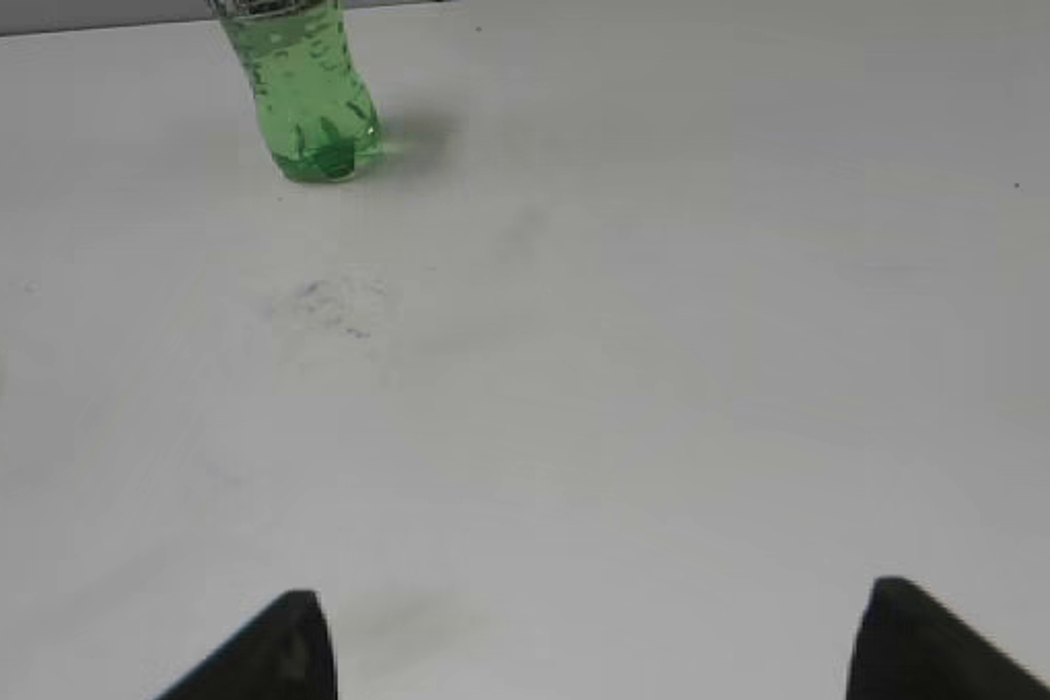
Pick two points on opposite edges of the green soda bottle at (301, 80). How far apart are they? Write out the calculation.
True span: about 5.1 cm
Edges: (255, 98), (351, 61)
Apparent span = sqrt((351 - 255)^2 + (98 - 61)^2) = 103 px
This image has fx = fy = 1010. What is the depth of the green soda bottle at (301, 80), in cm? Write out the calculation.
Depth = focal length * true span / apparent span = 1010 * 5.1 / 103 = 50.0 cm
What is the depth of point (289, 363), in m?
0.462
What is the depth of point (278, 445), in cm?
43.5
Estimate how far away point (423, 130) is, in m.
0.557
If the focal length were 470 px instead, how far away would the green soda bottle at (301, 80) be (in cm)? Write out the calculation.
Depth = focal length * true span / apparent span = 470 * 5.1 / 103 = 23.3 cm
